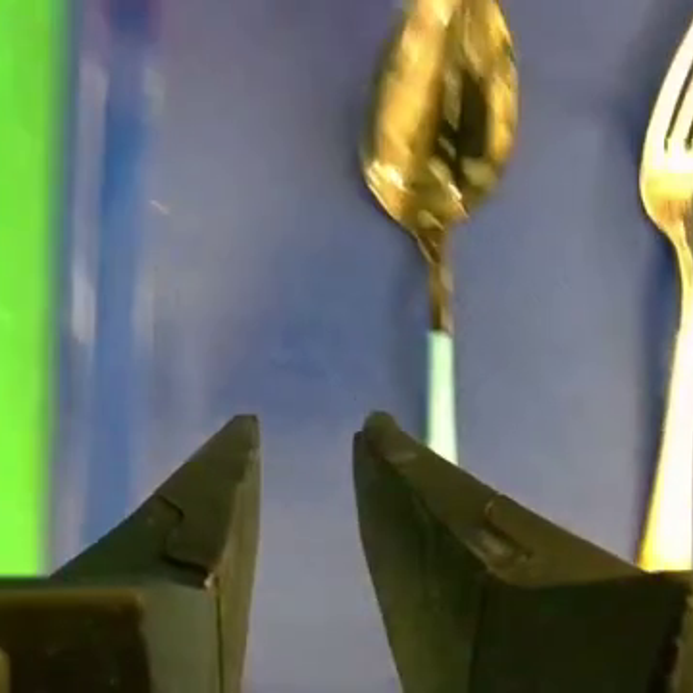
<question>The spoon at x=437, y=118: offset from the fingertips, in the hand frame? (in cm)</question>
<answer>3.7 centimeters right, then 5.4 centimeters up, then 8.2 centimeters forward</answer>
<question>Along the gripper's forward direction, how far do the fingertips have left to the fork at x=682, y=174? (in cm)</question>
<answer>8.4 centimeters</answer>
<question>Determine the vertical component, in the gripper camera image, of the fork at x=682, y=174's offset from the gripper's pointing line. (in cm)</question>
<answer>4.0 centimeters up</answer>
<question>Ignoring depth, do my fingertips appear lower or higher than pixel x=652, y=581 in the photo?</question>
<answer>higher</answer>
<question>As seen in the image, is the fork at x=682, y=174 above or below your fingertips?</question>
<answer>above</answer>
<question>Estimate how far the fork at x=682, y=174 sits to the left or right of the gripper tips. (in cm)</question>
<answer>10.7 centimeters right</answer>
